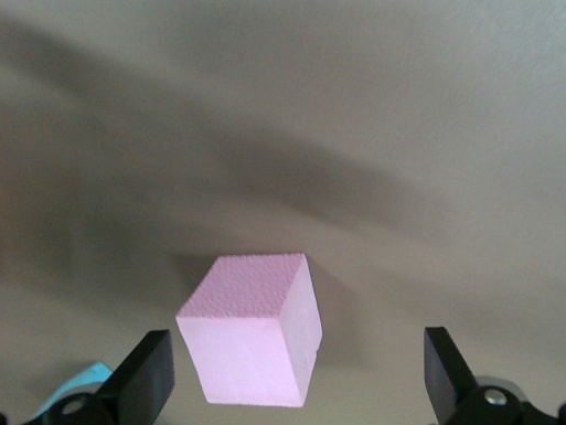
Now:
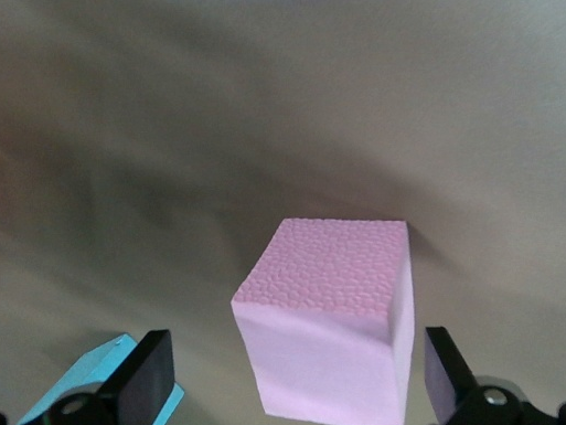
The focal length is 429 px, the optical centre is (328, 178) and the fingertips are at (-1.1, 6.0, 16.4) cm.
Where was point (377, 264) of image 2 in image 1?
[278, 284]
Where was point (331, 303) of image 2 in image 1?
[243, 313]
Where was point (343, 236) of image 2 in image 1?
[259, 267]
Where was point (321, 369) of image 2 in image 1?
[242, 361]
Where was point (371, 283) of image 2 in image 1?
[271, 297]
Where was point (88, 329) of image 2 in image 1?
[65, 361]
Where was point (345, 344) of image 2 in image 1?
[255, 341]
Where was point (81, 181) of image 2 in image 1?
[61, 235]
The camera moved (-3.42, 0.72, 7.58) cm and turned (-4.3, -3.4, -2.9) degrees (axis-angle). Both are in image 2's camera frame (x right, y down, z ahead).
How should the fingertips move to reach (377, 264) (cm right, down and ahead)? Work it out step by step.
In image 1: (278, 284)
Lens distortion: small
Corrected for the turn = (278, 284) rotated by (4.3, 3.4, 2.9) degrees = (300, 248)
Shift in x = 300 - 377 = -77 px
Pixels from centre = 300 - 328 = -28 px
Depth = (focal length · move right - pixels from centre · move ahead) / shift = (429 · (-3.42) - (-28) · 7.58) / (-77) = (-1467.18 - (-212.24)) / (-77) = -1254.94 / (-77) = 16.3 cm
Right of the camera = (x - centre x) · depth / focal length = (377 - 328) · 16.3 / 429 = 1.9 cm
Down from the camera = (y - centre y) · depth / focal length = (264 - 178) · 16.3 / 429 = 3.3 cm
From the fingertips = (right, down, depth) - fingertips = (1.9, 3.3, 16.3) - (-1.1, 6.0, 16.4) = (3.0, -2.7, -0.1) cm
Between the fingers? no
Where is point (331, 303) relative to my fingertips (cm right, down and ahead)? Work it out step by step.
In image 1: (243, 313)
Lens distortion: small
Corrected for the turn = (243, 313) rotated by (4.3, 3.4, 2.9) degrees = (265, 274)
Shift in x = 265 - 331 = -66 px
Pixels from centre = 265 - 328 = -63 px
Depth = (focal length · move right - pixels from centre · move ahead) / shift = (429 · (-3.42) - (-63) · 7.58) / (-66) = (-1467.18 - (-477.54)) / (-66) = -989.64 / (-66) = 15.0 cm
Right of the camera = (x - centre x) · depth / focal length = (331 - 328) · 15.0 / 429 = 0.1 cm
Down from the camera = (y - centre y) · depth / focal length = (303 - 178) · 15.0 / 429 = 4.4 cm
From the fingertips = (right, down, depth) - fingertips = (0.1, 4.4, 15.0) - (-1.1, 6.0, 16.4) = (1.2, -1.6, -1.4) cm
Between the fingers? maybe
